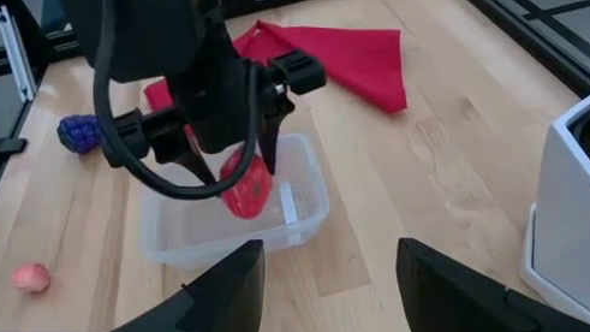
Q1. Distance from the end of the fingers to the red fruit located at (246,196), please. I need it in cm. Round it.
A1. 23

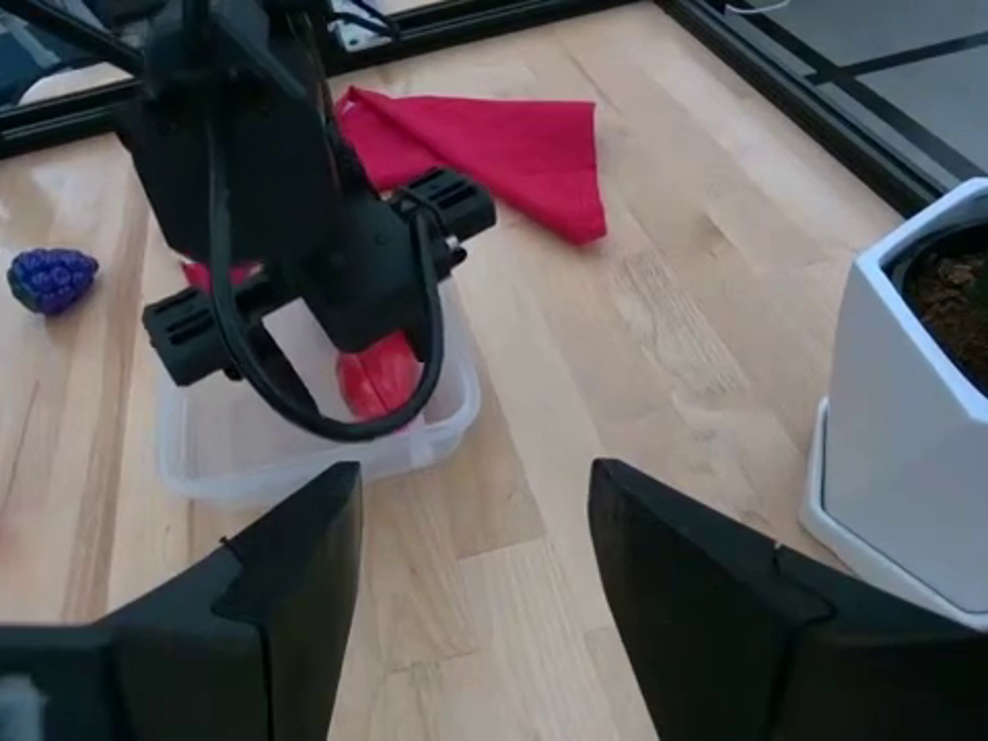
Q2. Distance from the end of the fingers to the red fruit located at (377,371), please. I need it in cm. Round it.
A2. 26

